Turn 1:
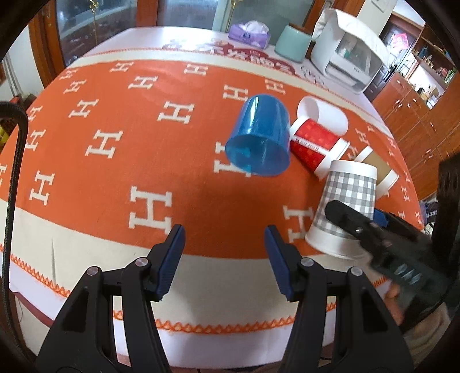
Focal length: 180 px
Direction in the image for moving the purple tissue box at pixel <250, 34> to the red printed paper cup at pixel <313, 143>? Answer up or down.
down
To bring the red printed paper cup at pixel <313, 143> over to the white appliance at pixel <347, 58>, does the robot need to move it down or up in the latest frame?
up
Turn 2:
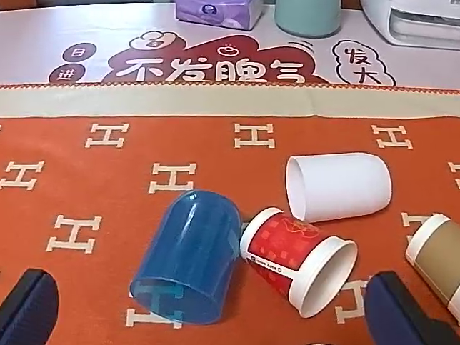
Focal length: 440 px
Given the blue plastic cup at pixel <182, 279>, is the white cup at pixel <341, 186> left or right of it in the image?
right
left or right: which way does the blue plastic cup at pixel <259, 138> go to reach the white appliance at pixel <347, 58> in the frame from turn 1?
right
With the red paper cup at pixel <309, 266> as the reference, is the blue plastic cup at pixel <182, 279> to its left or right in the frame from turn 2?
left
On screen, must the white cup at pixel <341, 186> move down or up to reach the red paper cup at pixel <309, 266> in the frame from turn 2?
down
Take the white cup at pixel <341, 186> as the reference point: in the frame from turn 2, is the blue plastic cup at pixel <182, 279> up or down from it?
down
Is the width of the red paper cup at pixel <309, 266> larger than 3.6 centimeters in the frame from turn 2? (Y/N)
Y
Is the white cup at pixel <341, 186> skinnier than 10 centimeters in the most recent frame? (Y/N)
Y
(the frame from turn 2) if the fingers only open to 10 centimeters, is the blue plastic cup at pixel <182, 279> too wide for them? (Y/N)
N
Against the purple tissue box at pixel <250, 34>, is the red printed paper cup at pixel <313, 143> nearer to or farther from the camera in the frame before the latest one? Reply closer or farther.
closer
